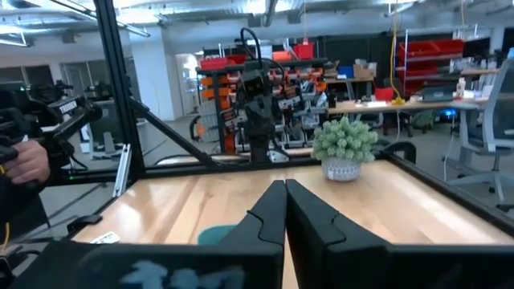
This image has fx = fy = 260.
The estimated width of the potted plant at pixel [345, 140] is 0.131 meters.
